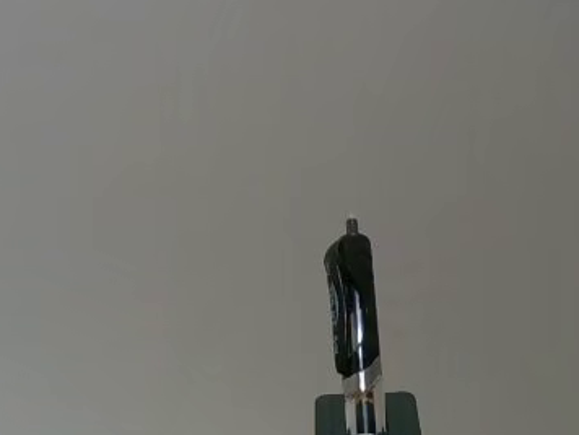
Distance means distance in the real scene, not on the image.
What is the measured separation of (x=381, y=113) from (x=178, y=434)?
0.753ft

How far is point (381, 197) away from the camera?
32.3 cm

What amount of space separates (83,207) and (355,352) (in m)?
0.253

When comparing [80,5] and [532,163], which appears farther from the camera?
[80,5]

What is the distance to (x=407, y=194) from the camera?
1.047ft

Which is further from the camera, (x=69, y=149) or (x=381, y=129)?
(x=69, y=149)

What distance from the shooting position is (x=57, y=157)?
367 mm

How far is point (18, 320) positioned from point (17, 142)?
109 mm

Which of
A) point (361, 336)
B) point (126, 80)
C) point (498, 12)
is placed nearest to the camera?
point (361, 336)

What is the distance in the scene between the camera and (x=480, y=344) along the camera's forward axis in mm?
328

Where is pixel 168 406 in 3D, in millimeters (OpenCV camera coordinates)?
(-72, 114, 392)

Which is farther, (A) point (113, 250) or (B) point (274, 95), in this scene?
(A) point (113, 250)

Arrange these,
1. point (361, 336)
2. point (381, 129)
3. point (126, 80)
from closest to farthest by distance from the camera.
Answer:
point (361, 336), point (381, 129), point (126, 80)

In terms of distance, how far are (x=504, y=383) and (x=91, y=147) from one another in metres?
0.257

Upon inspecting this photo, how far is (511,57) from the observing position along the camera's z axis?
289 millimetres

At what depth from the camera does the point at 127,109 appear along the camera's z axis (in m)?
0.349

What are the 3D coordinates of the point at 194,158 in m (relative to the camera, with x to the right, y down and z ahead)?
(-0.049, -0.031, 0.346)

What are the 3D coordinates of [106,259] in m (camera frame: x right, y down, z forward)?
(-0.103, 0.024, 0.376)

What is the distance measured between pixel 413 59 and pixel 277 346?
0.564 feet

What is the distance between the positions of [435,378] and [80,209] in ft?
0.716

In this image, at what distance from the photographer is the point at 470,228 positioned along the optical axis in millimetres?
315

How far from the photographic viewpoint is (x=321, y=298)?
347 millimetres

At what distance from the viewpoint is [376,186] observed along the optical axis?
0.323 metres
